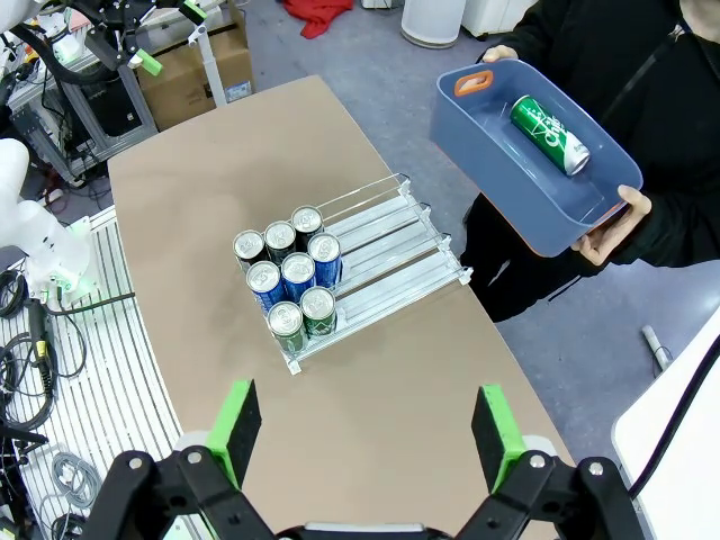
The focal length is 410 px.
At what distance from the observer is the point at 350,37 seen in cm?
234.4

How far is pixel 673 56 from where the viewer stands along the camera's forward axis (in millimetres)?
373

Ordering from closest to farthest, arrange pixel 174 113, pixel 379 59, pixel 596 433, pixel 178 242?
pixel 178 242
pixel 596 433
pixel 174 113
pixel 379 59

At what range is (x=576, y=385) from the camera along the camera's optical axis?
1620 mm

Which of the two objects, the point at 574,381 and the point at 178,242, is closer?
the point at 178,242

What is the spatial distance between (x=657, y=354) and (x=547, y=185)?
1709 mm

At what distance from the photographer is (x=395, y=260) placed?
772 millimetres

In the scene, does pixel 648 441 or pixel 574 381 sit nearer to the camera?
pixel 648 441

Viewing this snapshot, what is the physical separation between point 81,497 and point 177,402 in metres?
0.406

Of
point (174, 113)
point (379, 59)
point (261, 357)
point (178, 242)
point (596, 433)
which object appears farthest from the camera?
point (379, 59)

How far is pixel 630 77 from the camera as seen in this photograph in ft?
1.493

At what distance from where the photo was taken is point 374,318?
0.724 metres

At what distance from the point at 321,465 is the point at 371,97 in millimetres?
2027

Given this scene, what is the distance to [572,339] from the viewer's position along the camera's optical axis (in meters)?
1.702

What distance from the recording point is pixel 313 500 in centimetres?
60.3

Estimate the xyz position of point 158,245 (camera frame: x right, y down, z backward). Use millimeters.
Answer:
(-415, -75, -769)

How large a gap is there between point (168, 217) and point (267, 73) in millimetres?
1791

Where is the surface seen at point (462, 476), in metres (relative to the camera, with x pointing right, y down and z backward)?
(0.180, 0.334, -0.626)

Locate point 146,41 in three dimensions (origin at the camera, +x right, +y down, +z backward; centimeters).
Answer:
(-124.6, -142.2, -185.8)

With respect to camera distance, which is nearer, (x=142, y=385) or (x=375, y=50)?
(x=142, y=385)

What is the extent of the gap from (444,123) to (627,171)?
28.4cm

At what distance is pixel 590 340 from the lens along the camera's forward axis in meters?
1.702

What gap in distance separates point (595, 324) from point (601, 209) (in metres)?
1.473
